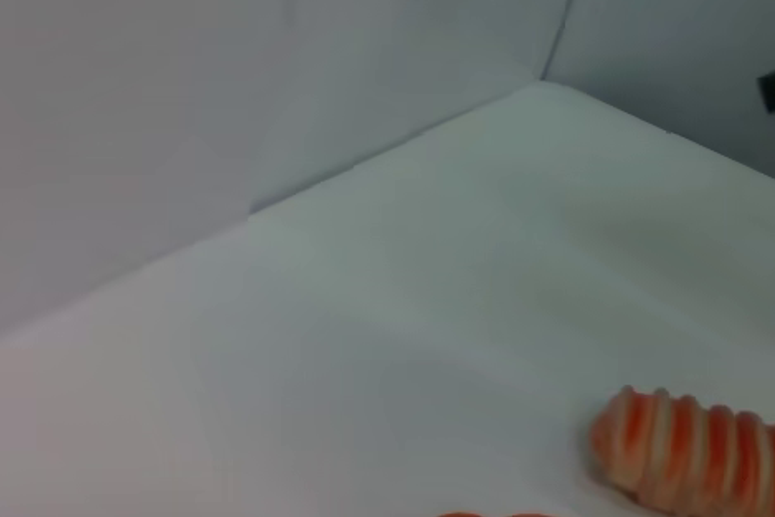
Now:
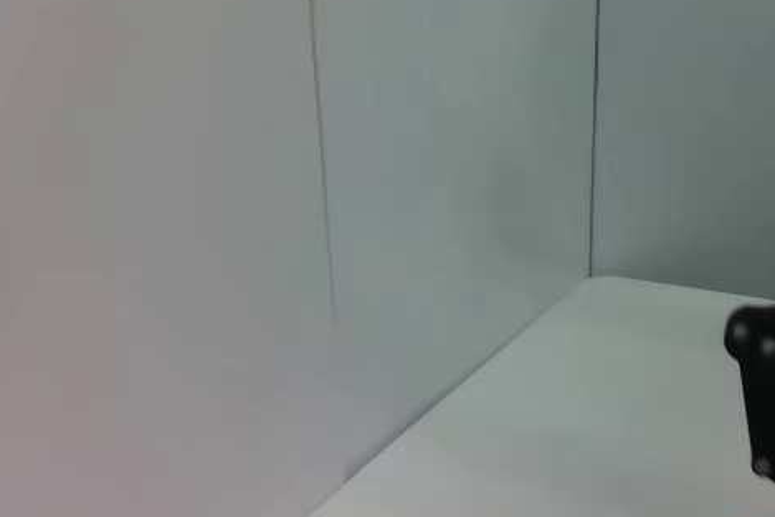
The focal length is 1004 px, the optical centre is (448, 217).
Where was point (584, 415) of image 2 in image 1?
[504, 212]
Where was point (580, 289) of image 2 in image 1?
[529, 90]
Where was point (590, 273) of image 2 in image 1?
[544, 75]
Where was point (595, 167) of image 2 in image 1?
out of view
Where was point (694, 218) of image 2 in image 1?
[664, 48]
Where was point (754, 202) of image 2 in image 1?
[729, 47]
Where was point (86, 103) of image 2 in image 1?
out of view
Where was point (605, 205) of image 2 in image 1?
[579, 10]
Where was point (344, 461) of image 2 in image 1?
[252, 193]
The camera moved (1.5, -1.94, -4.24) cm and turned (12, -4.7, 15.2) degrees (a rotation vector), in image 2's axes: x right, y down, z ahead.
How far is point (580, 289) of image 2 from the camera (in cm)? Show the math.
In image 1: (529, 90)
Lens distortion: small
Without the rotation = (529, 90) rotated by (-12, 4.7, -15.2) degrees = (603, 271)
Shift in x = 603 - 580 = 23 px
Pixels from centre = 603 - 448 = 155 px
Depth = (focal length × move right - pixels from centre × move ahead) / shift = (1004 × 1.5 - 155 × (-4.24)) / 23 = (1506 - (-657.2)) / 23 = 2163.2 / 23 = 94.1 cm
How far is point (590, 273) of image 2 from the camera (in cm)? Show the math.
In image 1: (544, 75)
Lens distortion: small
Without the rotation = (544, 75) rotated by (-12, 4.7, -15.2) degrees = (613, 252)
Shift in x = 613 - 590 = 23 px
Pixels from centre = 613 - 448 = 165 px
Depth = (focal length × move right - pixels from centre × move ahead) / shift = (1004 × 1.5 - 165 × (-4.24)) / 23 = (1506 - (-699.6)) / 23 = 2205.6 / 23 = 95.9 cm
